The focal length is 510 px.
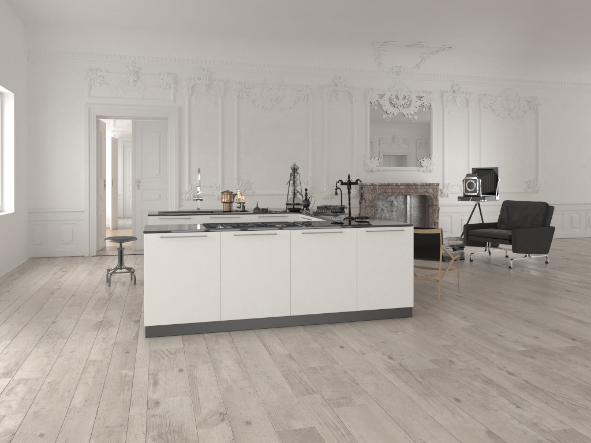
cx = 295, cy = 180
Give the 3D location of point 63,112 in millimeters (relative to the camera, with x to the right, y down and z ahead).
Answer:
(-3924, -1148, 8618)

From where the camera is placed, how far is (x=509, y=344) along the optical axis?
160 inches

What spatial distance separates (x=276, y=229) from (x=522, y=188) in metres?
8.26

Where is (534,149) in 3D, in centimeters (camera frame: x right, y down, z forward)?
(521, -68, 1110)

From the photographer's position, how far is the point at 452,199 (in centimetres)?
1058

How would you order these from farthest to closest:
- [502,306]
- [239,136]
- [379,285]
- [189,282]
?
[239,136] > [502,306] > [379,285] > [189,282]

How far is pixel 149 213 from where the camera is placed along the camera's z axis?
644cm

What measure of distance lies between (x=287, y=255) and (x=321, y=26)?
503 centimetres

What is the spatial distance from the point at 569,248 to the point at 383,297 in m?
6.51

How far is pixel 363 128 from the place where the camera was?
396 inches

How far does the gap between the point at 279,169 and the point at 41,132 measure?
13.6ft

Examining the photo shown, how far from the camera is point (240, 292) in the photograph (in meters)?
4.41

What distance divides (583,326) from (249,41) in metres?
6.86

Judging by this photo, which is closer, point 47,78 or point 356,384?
point 356,384

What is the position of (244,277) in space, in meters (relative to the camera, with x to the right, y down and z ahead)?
(-0.44, 0.84, 4.42)

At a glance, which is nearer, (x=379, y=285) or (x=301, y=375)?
(x=301, y=375)

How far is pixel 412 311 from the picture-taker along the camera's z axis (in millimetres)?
4857

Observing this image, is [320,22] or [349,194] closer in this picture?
[349,194]

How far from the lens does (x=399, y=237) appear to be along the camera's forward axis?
4.81m

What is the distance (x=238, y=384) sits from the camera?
3.27 metres

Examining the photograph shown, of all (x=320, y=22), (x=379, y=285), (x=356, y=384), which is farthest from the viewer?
(x=320, y=22)

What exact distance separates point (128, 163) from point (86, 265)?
10.3m

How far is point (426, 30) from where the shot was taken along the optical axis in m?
8.60
